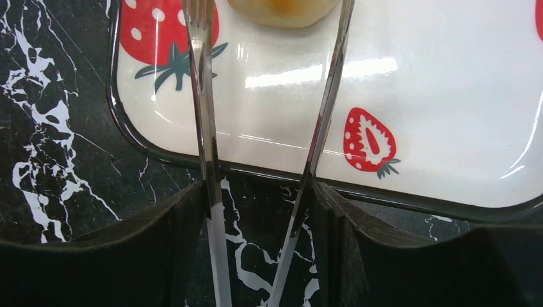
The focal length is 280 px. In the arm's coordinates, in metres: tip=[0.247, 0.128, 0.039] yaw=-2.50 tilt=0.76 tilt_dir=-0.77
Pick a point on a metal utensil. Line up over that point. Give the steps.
Metal utensil: pixel (338, 57)
Spot straight below the gripper: (261, 182)
Error right in the image: about 0.044 m
Error up in the image: about 0.073 m
Image right, in the arm's axes = (cos(yaw), sin(yaw)) = (cos(-2.50), sin(-2.50)) = (-0.801, -0.598)
Image up, in the arm's axes = (-sin(yaw), cos(yaw)) = (0.598, -0.801)
Move = error right * image right + error up * image up = 0.044 * (-0.801, -0.598) + 0.073 * (0.598, -0.801) = (0.008, -0.085) m
Goal = tip + move = (0.247, 0.128) + (0.008, -0.085) = (0.255, 0.043) m
Distance to move = sqrt(0.008^2 + (-0.085)^2) = 0.085 m
Lined up before moving (within 0.02 m)? 0.085 >= 0.02, so no
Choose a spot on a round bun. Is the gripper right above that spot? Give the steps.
Round bun: pixel (289, 14)
Spot straight below the gripper: (261, 182)
Error right in the image: about 0.016 m
Error up in the image: about 0.093 m
Image right, in the arm's axes = (cos(yaw), sin(yaw)) = (cos(-2.50), sin(-2.50)) = (-0.801, -0.598)
Image up, in the arm's axes = (-sin(yaw), cos(yaw)) = (0.598, -0.801)
Move = error right * image right + error up * image up = 0.016 * (-0.801, -0.598) + 0.093 * (0.598, -0.801) = (0.043, -0.084) m
Goal = tip + move = (0.247, 0.128) + (0.043, -0.084) = (0.290, 0.044) m
Distance to move = sqrt(0.043^2 + (-0.084)^2) = 0.094 m
Lined up (within 0.02 m)? 0.094 >= 0.02, so no
